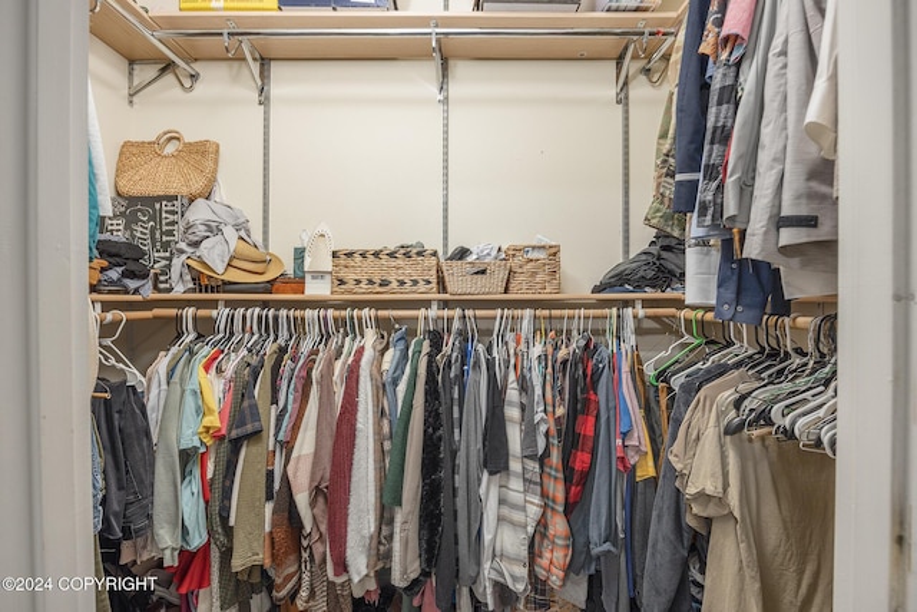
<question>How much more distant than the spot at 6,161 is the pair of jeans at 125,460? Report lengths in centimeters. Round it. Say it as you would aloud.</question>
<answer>Eighty-nine centimetres.</answer>
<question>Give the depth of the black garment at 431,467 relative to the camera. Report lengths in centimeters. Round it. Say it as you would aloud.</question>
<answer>One hundred fifty-six centimetres.</answer>
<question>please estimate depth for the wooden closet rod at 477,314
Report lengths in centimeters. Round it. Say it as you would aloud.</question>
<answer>One hundred seventy-four centimetres.</answer>
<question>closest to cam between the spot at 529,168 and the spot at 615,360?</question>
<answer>The spot at 615,360.</answer>
